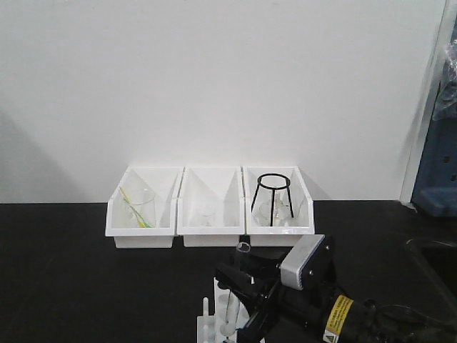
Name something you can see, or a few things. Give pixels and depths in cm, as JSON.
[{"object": "black wire tripod stand", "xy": [260, 184], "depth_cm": 98.1}, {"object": "yellow green stirring rod", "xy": [141, 221], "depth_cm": 90.1}, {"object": "clear flask in right bin", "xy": [262, 214], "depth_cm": 94.1}, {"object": "blue grey pegboard drying rack", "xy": [435, 189], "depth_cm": 97.8}]
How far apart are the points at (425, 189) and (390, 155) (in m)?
0.132
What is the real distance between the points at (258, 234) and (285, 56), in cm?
43.3
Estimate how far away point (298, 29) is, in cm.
83.7
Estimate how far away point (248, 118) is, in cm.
92.5
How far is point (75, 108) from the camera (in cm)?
91.1
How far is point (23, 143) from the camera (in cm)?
94.2
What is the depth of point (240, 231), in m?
0.794
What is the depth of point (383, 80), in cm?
89.5
